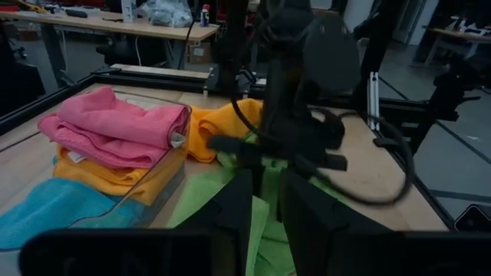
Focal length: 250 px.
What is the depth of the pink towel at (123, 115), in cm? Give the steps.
Physical span: about 14.7 cm
Endpoints: (65, 100), (182, 130)
Span in the image = sqrt((182 - 65)^2 + (130 - 100)^2) = 121 px
Distance = focal length * physical span / span in the image = 250 * 14.7 / 121 = 30.4 cm
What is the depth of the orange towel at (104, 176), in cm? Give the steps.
Physical span: about 13.9 cm
Endpoints: (54, 176), (171, 177)
Span in the image = sqrt((171 - 54)^2 + (177 - 176)^2) = 117 px
Distance = focal length * physical span / span in the image = 250 * 13.9 / 117 = 29.7 cm
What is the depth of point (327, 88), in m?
0.232
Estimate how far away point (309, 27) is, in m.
0.243
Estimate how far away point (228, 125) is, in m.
0.408
